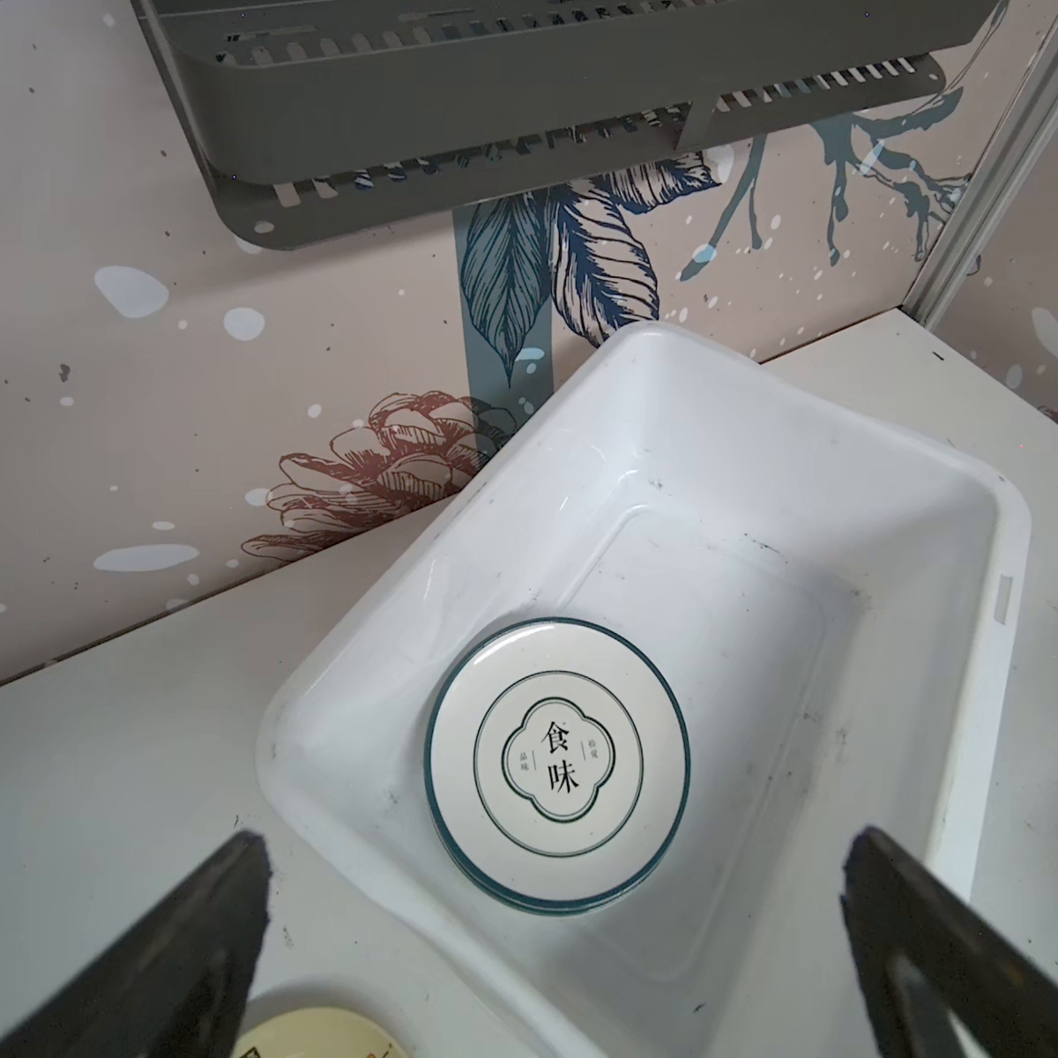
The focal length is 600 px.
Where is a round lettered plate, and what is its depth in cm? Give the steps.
Pixel: (555, 769)
Endpoints: (426, 748), (688, 783)
Apparent span = √((688 - 426)² + (783 - 748)²) = 264 px
Actual span ≈ 18.1 cm
Distance from the camera = focal length × actual span / apparent span = 600 × 18.1 / 264 = 41.1 cm
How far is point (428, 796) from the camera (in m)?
0.383
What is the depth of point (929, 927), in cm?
7.4
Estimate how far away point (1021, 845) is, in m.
0.415
